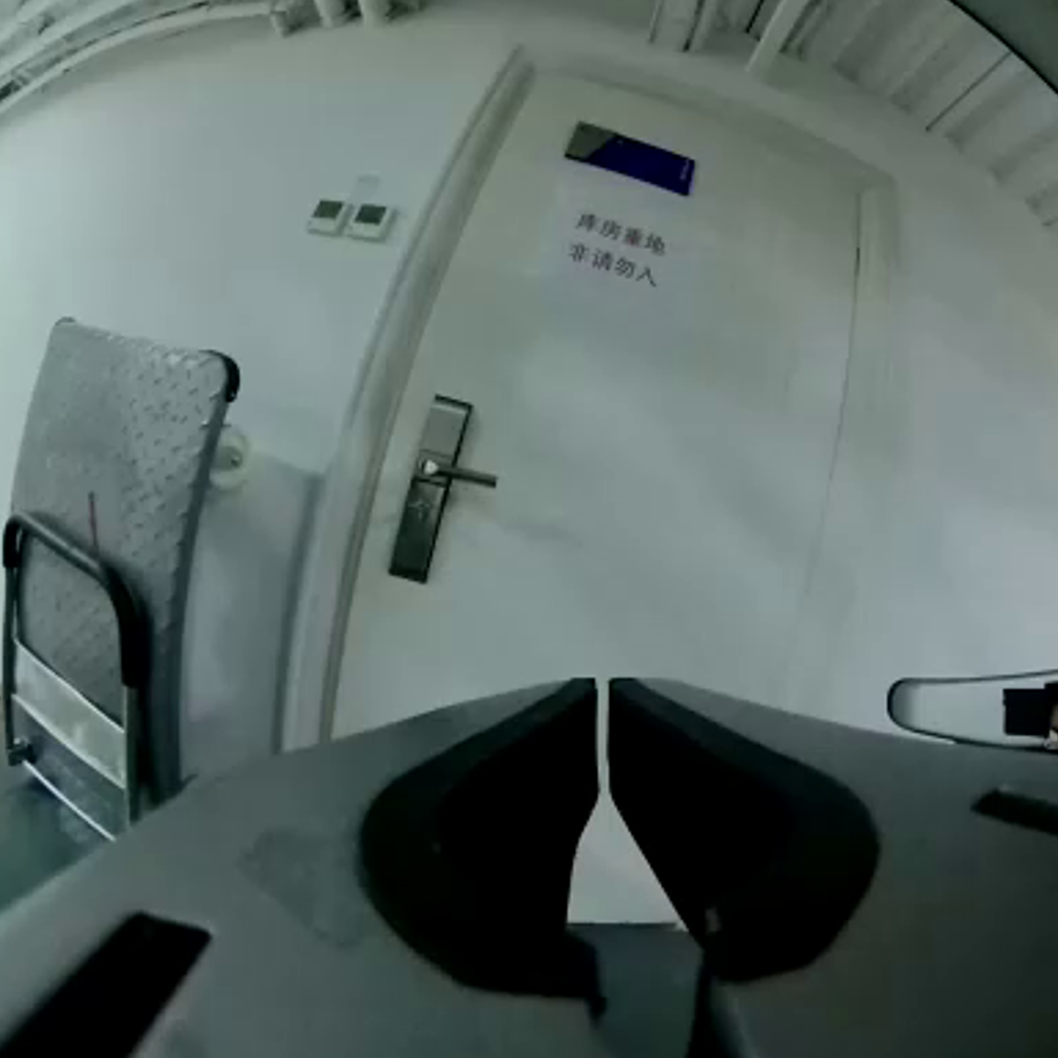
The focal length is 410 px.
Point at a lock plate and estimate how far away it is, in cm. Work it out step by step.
Position in the image: (433, 494)
Endpoints: (426, 579), (472, 406)
Apparent size = √((472 − 426)² + (579 − 406)²) = 179 px
Actual size ≈ 31.7 cm
Depth = focal length × actual size / apparent size = 410 × 31.7 / 179 = 72.6 cm
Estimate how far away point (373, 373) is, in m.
0.71
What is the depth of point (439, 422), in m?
0.70
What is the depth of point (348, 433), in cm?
70.1
